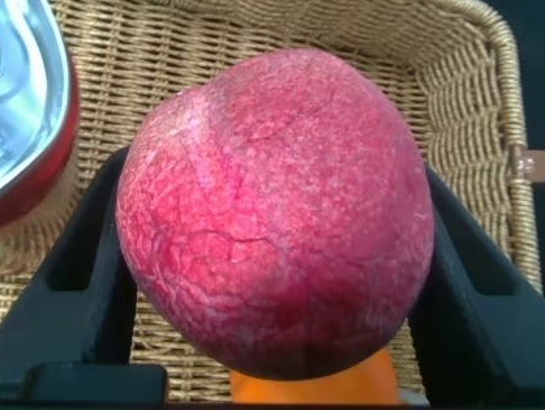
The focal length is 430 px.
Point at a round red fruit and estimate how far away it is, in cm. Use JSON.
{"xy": [274, 203], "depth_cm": 7.2}
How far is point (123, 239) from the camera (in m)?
0.09
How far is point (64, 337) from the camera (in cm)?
7.4
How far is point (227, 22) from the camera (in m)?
0.26
